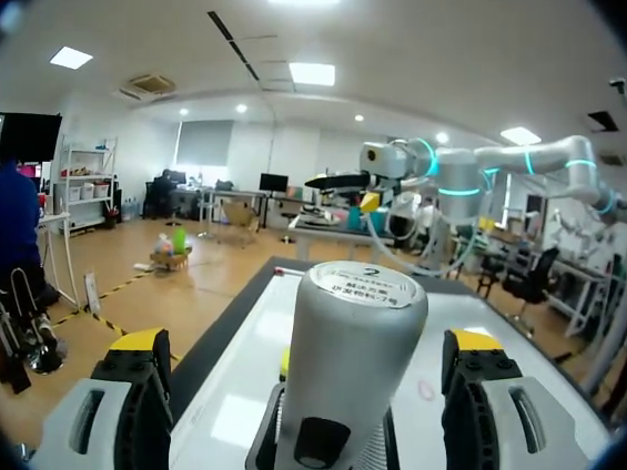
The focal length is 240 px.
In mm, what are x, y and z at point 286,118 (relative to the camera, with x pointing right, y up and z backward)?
(-570, 2534, -4624)

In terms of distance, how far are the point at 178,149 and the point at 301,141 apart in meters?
3.003

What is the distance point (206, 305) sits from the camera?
1.735 m

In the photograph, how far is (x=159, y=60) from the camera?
6.428 ft

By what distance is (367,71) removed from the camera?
244.3cm

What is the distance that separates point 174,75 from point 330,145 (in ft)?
11.560

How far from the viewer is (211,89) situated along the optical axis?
326.7 cm

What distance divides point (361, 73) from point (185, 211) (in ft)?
14.438

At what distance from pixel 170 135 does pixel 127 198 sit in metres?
1.858

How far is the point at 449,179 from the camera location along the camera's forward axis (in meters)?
0.445

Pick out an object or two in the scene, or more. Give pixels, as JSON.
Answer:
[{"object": "probe", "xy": [351, 346]}]

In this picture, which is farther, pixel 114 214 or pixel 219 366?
pixel 114 214

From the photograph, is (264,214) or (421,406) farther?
(264,214)

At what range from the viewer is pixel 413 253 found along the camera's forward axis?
4.244 metres

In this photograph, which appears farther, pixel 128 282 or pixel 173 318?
pixel 128 282

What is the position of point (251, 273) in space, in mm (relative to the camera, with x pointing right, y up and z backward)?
(-701, -435, -2575)

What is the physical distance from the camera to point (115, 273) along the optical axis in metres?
1.788

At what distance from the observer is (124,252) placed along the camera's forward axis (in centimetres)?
235.4
